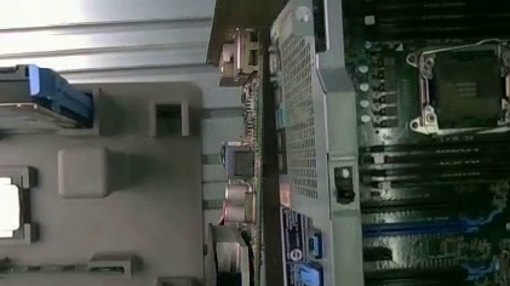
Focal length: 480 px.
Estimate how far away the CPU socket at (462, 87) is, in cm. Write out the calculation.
True size ≈ 7.2 cm
Edges: (461, 46), (465, 131)
Size in the image = √((465 − 461)² + (131 − 46)²) = 85 px
Distance from the camera = focal length × true size / size in the image = 480 × 7.2 / 85 = 40.7 cm
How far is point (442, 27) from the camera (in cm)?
40.2
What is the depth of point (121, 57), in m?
0.416
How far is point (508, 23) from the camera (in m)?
0.402
